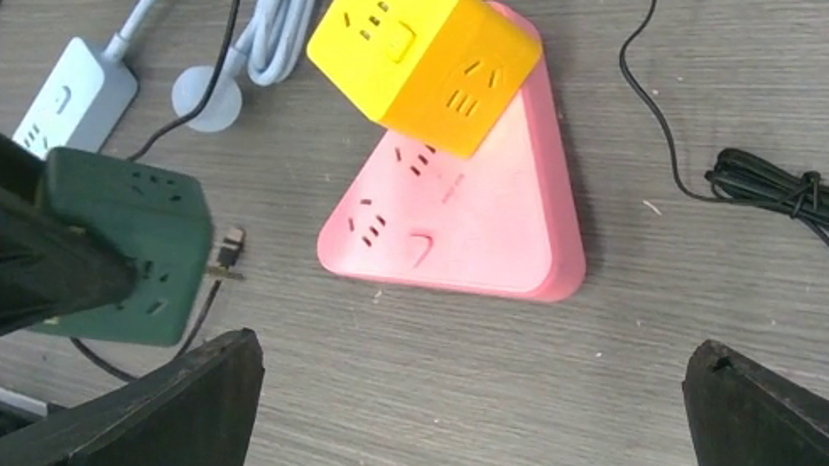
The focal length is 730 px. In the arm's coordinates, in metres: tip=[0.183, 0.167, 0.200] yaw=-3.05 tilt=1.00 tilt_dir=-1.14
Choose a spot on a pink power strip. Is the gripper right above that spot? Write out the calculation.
Pink power strip: pixel (446, 222)
Where the gripper would land: (673, 326)
Offset right in the picture: about -0.089 m
Offset up in the picture: about 0.046 m
Picture right, in the arm's axes = (cos(yaw), sin(yaw)) = (cos(-3.05), sin(-3.05)) = (-0.996, -0.091)
Picture up, in the arm's axes = (-sin(yaw), cos(yaw)) = (0.091, -0.996)
Move = offset right * picture right + offset up * picture up = -0.089 * (-0.996, -0.091) + 0.046 * (0.091, -0.996) = (0.093, -0.038) m
New position = tip + move = (0.183, 0.167) + (0.093, -0.038) = (0.276, 0.129) m
Length of the move = sqrt(0.093^2 + (-0.038)^2) = 0.100 m
Lined up (within 0.02 m)? 0.100 >= 0.02, so no
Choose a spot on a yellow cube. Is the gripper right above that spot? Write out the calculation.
Yellow cube: pixel (421, 53)
Where the gripper would land: (673, 326)
Offset right in the picture: about -0.067 m
Offset up in the picture: about 0.102 m
Picture right, in the arm's axes = (cos(yaw), sin(yaw)) = (cos(-3.05), sin(-3.05)) = (-0.996, -0.091)
Picture up, in the arm's axes = (-sin(yaw), cos(yaw)) = (0.091, -0.996)
Move = offset right * picture right + offset up * picture up = -0.067 * (-0.996, -0.091) + 0.102 * (0.091, -0.996) = (0.076, -0.095) m
New position = tip + move = (0.183, 0.167) + (0.076, -0.095) = (0.259, 0.072) m
Length of the move = sqrt(0.076^2 + (-0.095)^2) = 0.122 m
Lined up (within 0.02 m)? 0.122 >= 0.02, so no
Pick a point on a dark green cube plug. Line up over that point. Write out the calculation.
Dark green cube plug: pixel (137, 205)
Where the gripper would land: (673, 326)
Offset right in the picture: about -0.154 m
Offset up in the picture: about 0.045 m
Picture right, in the arm's axes = (cos(yaw), sin(yaw)) = (cos(-3.05), sin(-3.05)) = (-0.996, -0.091)
Picture up, in the arm's axes = (-sin(yaw), cos(yaw)) = (0.091, -0.996)
Move = offset right * picture right + offset up * picture up = -0.154 * (-0.996, -0.091) + 0.045 * (0.091, -0.996) = (0.157, -0.031) m
New position = tip + move = (0.183, 0.167) + (0.157, -0.031) = (0.340, 0.136) m
Length of the move = sqrt(0.157^2 + (-0.031)^2) = 0.160 m
Already lined up (within 0.02 m)? 0.160 >= 0.02, so no
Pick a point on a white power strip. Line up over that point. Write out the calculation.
White power strip: pixel (88, 92)
Where the gripper would land: (673, 326)
Offset right in the picture: about -0.344 m
Offset up in the picture: about 0.140 m
Picture right, in the arm's axes = (cos(yaw), sin(yaw)) = (cos(-3.05), sin(-3.05)) = (-0.996, -0.091)
Picture up, in the arm's axes = (-sin(yaw), cos(yaw)) = (0.091, -0.996)
Move = offset right * picture right + offset up * picture up = -0.344 * (-0.996, -0.091) + 0.140 * (0.091, -0.996) = (0.355, -0.108) m
New position = tip + move = (0.183, 0.167) + (0.355, -0.108) = (0.538, 0.059) m
Length of the move = sqrt(0.355^2 + (-0.108)^2) = 0.371 m
Already lined up (within 0.02 m)? 0.371 >= 0.02, so no
